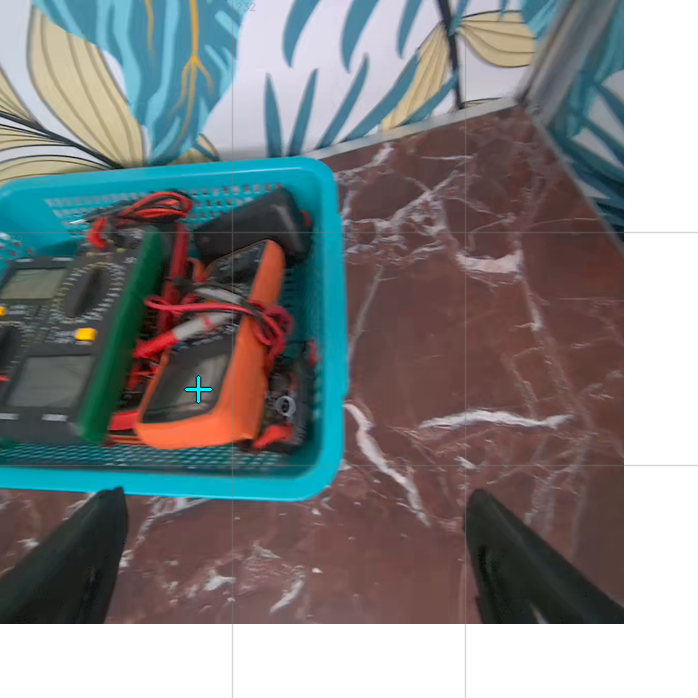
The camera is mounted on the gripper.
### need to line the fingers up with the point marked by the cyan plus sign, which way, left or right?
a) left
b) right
a

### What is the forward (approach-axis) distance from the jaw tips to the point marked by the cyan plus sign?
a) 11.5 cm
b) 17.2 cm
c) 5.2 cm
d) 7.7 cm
a

